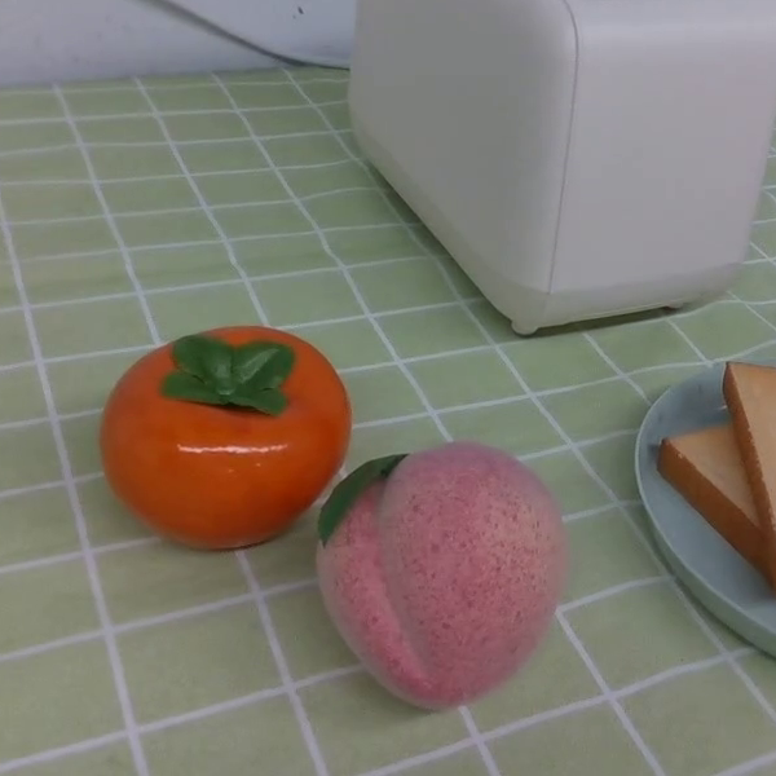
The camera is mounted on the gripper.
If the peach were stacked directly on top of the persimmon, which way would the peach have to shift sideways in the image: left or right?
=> left
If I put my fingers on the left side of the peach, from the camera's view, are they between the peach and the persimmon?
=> yes
